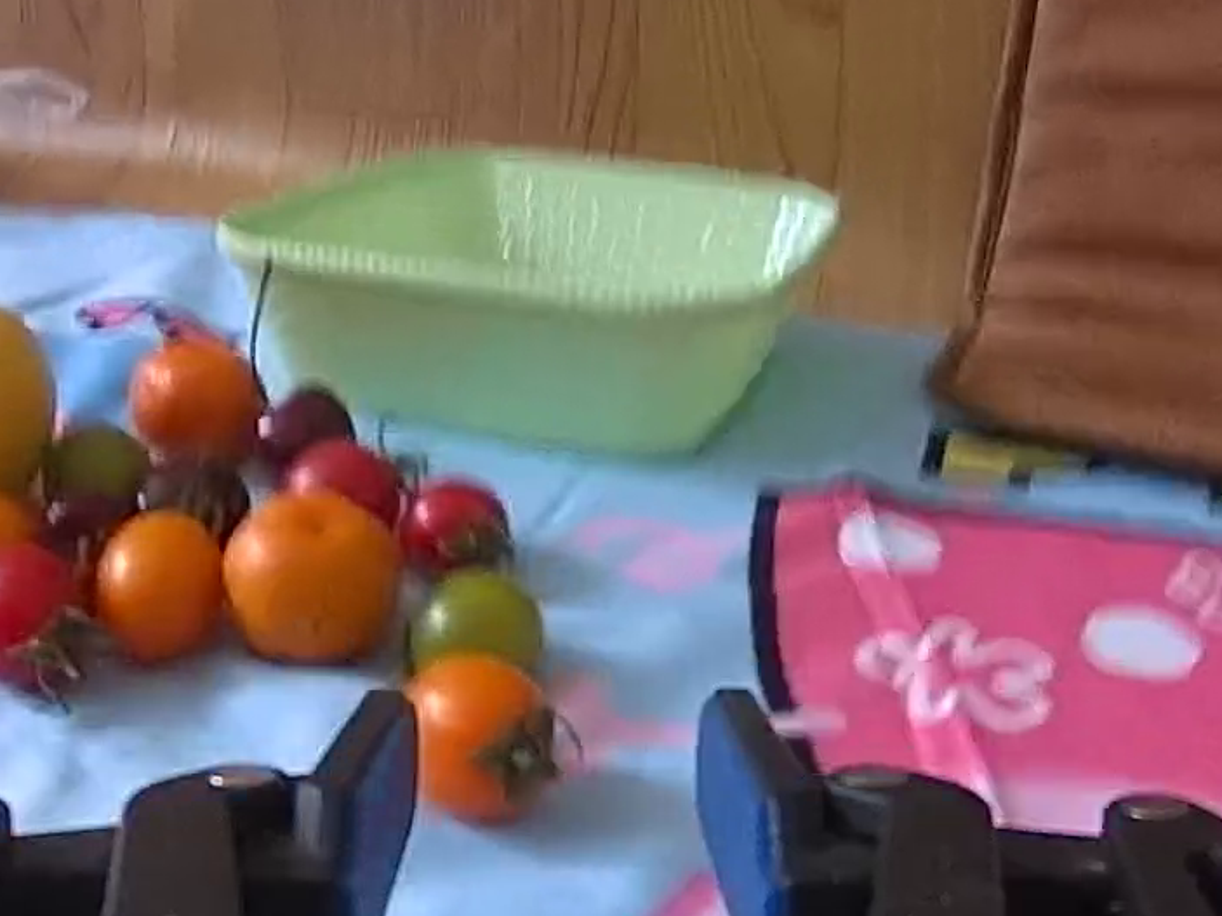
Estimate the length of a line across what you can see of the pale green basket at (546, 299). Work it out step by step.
Real size ≈ 15.2 cm
Edge pixels: (243, 271), (781, 321)
Size in pixels = √((781 - 243)² + (321 - 271)²) = 540 px
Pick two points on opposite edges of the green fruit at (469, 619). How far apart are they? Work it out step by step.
Real size ≈ 2.5 cm
Edge pixels: (417, 617), (543, 622)
Size in pixels = √((543 - 417)² + (622 - 617)²) = 126 px
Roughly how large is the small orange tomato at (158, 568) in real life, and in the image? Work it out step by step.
Real size ≈ 3.2 cm
Edge pixels: (158, 511), (158, 663)
Size in pixels = 663 - 511 = 152 px
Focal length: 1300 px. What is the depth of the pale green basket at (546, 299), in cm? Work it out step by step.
Depth = focal length · real size / size in pixels = 1300 · 15.2 / 540 = 36.6 cm
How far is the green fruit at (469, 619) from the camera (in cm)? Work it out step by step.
Depth = focal length · real size / size in pixels = 1300 · 2.5 / 126 = 25.8 cm
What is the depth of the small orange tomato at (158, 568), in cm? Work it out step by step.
Depth = focal length · real size / size in pixels = 1300 · 3.2 / 152 = 27.4 cm
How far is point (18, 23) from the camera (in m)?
0.655
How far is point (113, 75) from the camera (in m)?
0.644
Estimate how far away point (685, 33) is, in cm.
53.2
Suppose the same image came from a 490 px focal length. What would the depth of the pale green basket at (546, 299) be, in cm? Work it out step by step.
Depth = focal length · real size / size in pixels = 490 · 15.2 / 540 = 13.8 cm
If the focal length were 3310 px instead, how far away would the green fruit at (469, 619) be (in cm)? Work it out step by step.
Depth = focal length · real size / size in pixels = 3310 · 2.5 / 126 = 65.7 cm
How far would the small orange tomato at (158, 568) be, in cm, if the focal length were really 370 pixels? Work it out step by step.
Depth = focal length · real size / size in pixels = 370 · 3.2 / 152 = 7.8 cm
